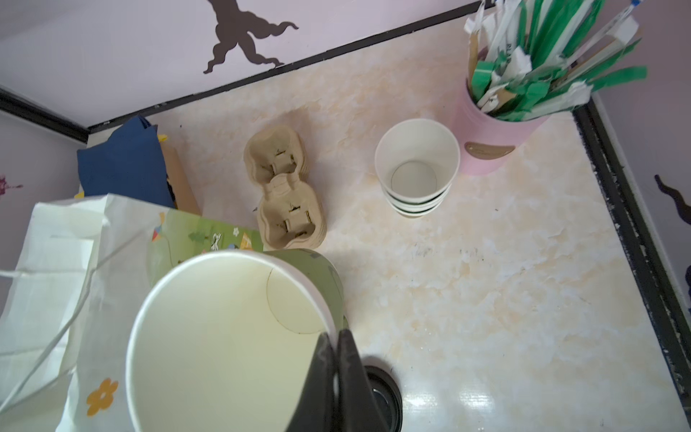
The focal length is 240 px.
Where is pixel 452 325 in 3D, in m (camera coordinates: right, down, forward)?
(0.178, 0.172, 0.365)

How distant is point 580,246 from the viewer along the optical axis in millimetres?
346

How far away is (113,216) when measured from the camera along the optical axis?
23.1 centimetres

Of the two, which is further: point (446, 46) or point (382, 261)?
point (446, 46)

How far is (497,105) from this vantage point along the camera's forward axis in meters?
0.231

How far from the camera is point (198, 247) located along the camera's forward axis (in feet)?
1.073

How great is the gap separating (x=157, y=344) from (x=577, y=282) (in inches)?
18.88

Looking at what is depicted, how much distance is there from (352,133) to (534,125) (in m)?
0.287

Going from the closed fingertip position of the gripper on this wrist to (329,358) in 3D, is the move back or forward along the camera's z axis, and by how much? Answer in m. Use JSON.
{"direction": "back", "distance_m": 0.017}

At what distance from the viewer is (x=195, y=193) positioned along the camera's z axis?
21.44 inches

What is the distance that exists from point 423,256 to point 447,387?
17.7 cm

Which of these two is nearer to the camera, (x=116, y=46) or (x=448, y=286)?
(x=448, y=286)

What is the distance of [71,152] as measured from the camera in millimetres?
698

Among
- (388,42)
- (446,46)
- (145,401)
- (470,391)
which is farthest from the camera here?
(388,42)

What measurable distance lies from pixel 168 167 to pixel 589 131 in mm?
780

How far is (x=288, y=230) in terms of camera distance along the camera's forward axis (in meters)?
0.425

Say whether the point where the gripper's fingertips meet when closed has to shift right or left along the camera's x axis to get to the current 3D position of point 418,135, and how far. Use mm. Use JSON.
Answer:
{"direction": "right", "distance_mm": 99}

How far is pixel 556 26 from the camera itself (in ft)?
0.769

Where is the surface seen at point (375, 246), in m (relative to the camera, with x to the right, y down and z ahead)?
(0.070, 0.068, 0.420)

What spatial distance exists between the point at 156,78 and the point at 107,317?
582mm

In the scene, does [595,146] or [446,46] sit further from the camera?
[446,46]

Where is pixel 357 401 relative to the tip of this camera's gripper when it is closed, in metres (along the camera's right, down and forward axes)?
(0.007, -0.004, -0.033)

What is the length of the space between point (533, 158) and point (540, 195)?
2.25 inches

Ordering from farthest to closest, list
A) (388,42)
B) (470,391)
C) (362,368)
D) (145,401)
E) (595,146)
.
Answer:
(388,42), (595,146), (470,391), (145,401), (362,368)

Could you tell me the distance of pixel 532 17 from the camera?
247 mm

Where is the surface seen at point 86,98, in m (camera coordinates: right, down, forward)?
(-0.639, -0.255, 0.618)

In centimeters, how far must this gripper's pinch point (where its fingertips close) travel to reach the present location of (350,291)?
33.5
